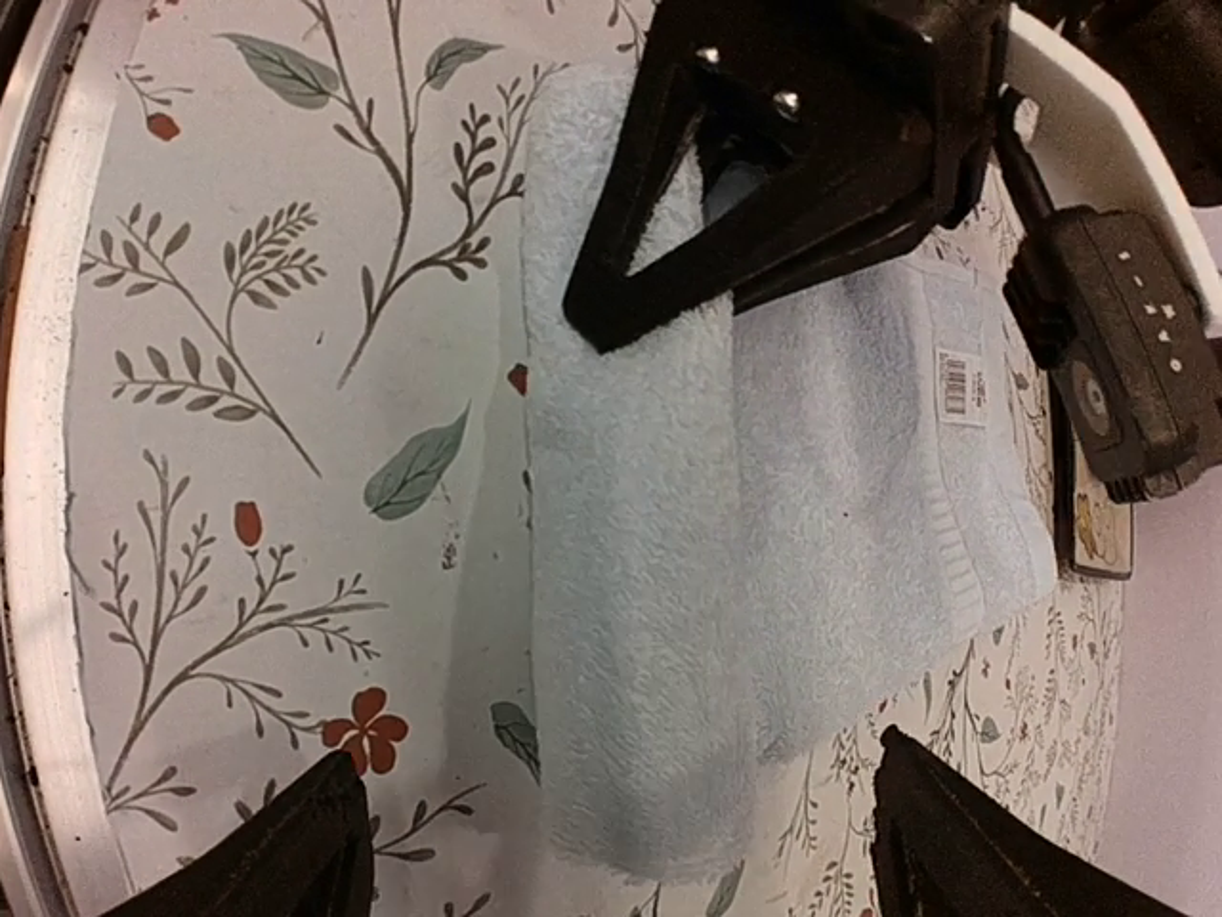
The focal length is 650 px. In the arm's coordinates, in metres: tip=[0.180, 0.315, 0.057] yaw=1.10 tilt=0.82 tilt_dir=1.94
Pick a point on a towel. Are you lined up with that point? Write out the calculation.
Towel: at (642, 669)
Going straight down, the gripper lands at: (488, 718)
Error right in the image: about 0.015 m
Error up in the image: about 0.015 m
Image right, in the arm's axes = (cos(yaw), sin(yaw)) = (cos(1.10), sin(1.10)) = (0.454, 0.891)
Image up, in the arm's axes = (-sin(yaw), cos(yaw)) = (-0.891, 0.454)
Move = error right * image right + error up * image up = 0.015 * (0.454, 0.891) + 0.015 * (-0.891, 0.454) = (-0.007, 0.020) m
Goal = tip + move = (0.180, 0.315) + (-0.007, 0.020) = (0.173, 0.335) m
Length of the move = sqrt((-0.007)^2 + 0.020^2) = 0.021 m
Lined up (within 0.02 m)? 0.021 >= 0.02, so no
